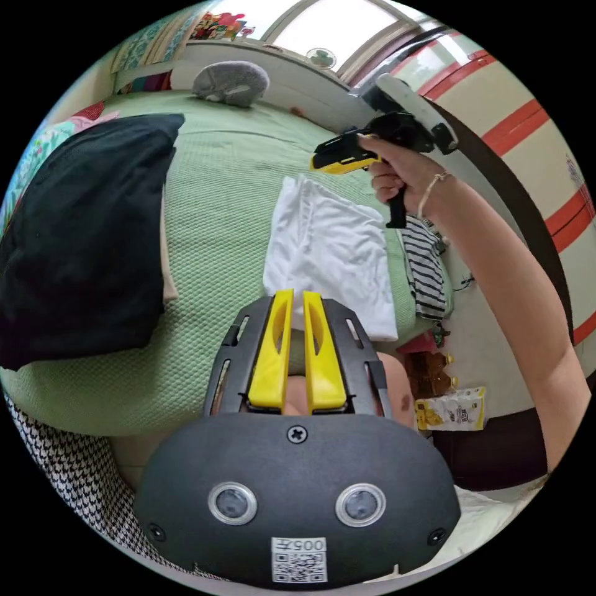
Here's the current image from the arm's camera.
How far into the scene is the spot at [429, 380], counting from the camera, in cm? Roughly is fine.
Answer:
About 124 cm
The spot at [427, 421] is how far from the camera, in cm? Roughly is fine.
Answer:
About 119 cm
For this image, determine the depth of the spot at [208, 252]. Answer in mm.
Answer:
About 291 mm
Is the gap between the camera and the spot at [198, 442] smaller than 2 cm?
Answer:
Nope
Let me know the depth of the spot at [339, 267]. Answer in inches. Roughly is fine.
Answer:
About 17 in
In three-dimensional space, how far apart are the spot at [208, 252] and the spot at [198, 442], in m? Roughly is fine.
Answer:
About 0.32 m
